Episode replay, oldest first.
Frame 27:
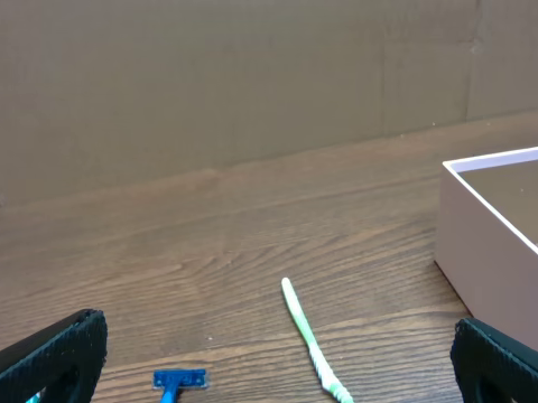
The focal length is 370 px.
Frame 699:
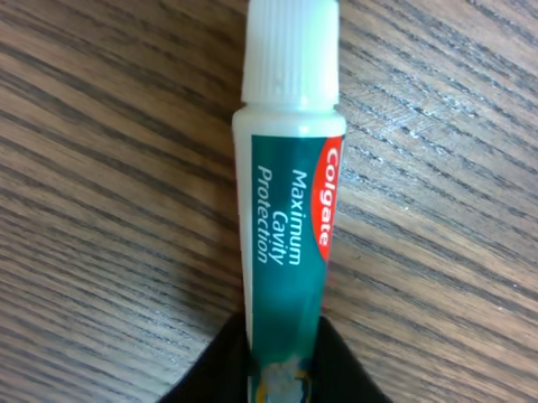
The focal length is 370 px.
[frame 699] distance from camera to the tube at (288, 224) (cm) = 6.6
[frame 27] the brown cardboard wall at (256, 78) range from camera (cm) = 54.6
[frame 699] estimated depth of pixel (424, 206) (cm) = 8.9
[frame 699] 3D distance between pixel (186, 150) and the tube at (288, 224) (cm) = 3.4
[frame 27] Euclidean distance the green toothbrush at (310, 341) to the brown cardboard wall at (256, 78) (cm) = 39.7
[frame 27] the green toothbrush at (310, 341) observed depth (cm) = 28.1
